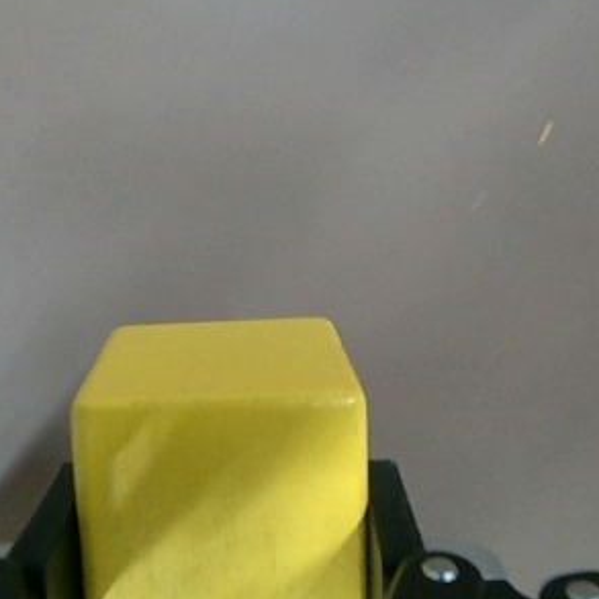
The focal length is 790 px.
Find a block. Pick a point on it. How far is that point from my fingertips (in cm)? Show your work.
Where the fingertips would meet: at (229, 497), depth ~ 16.4 cm
Block: at (219, 432), depth ~ 13.1 cm
Forward = object depth - fingertip depth = 13.1 - 16.4 = -3.3 cm
Right of the fingertips ~ 0.1 cm
Down from the fingertips ~ -2.3 cm
Total distance = sqrt(forward**2 + right**2 + down**2) = sqrt((-3.3)**2 + 0.1**2 + (-2.3)**2) = 4.0 cm
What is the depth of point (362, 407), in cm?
13.3
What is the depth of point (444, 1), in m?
0.360
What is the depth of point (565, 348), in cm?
40.3
